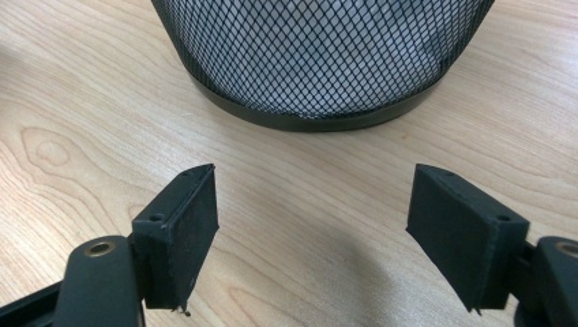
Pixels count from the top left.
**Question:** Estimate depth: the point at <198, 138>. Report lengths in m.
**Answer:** Maybe 0.170m.

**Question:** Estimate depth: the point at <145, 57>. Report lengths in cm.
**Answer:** That's 21.2cm.

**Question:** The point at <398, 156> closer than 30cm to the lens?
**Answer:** yep

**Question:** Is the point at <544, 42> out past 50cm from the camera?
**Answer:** nope

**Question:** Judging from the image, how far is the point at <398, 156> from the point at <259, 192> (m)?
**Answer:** Estimated: 0.076m.

